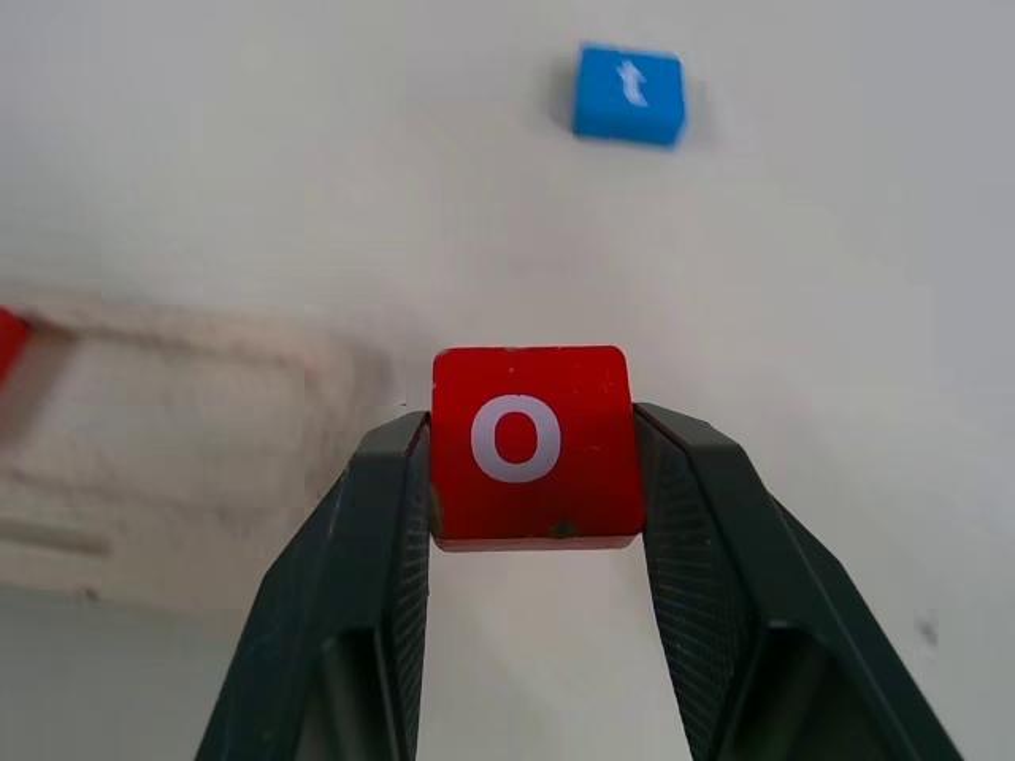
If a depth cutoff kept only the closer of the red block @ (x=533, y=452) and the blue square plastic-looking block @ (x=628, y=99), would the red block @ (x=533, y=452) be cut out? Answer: no
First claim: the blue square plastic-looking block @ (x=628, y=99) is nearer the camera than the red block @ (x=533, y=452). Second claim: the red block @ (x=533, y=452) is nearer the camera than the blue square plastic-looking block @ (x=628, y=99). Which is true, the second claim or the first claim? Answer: the second claim
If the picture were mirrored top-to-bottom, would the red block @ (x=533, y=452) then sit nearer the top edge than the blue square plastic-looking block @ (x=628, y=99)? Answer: yes
